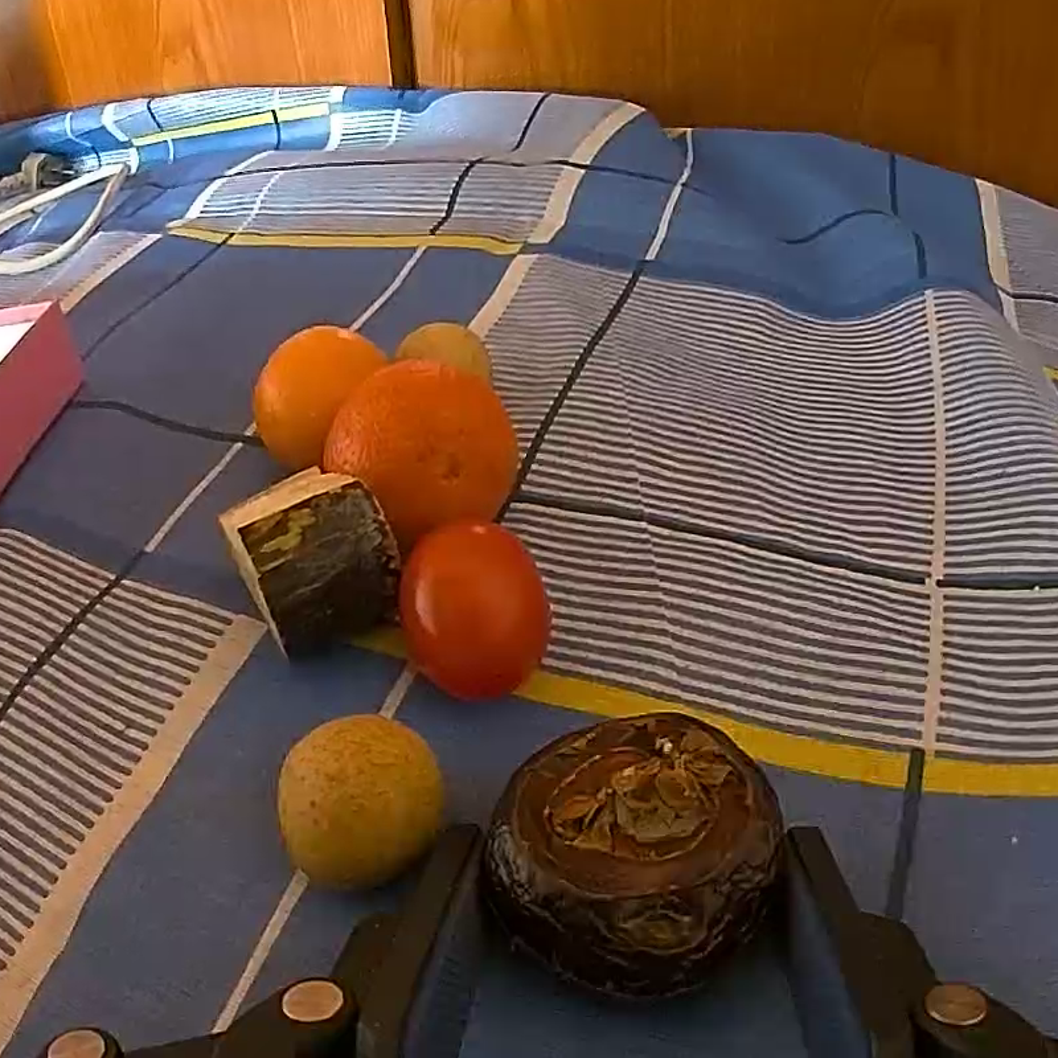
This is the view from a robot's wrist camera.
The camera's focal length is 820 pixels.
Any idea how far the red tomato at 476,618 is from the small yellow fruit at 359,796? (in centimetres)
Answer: About 3.6 centimetres.
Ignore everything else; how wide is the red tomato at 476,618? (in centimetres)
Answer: About 2.5 centimetres.
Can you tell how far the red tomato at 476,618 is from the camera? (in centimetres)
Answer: About 13.2 centimetres.
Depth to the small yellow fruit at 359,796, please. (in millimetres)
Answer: About 112 millimetres.
